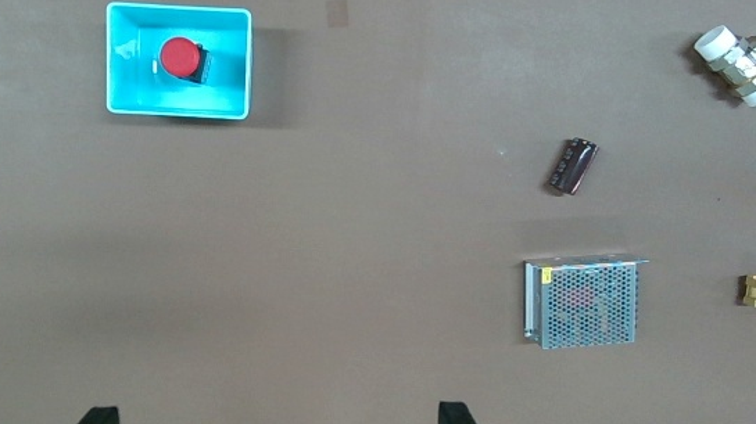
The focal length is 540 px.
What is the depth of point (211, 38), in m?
0.60
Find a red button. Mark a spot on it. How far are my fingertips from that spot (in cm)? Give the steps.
Where the fingertips would meet: at (282, 416), depth ≈ 16.4 cm
Red button: at (181, 56), depth ≈ 52.3 cm
Forward = object depth − fingertip depth = 52.3 − 16.4 = 35.9 cm
Right of the fingertips ≈ -12.2 cm
Down from the fingertips ≈ -21.6 cm
Total distance = √(forward² + right² + down²) = √(35.9² + (-12.2)² + (-21.6)²) = 43.6 cm
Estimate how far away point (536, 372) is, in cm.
66.4
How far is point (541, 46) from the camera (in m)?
0.60
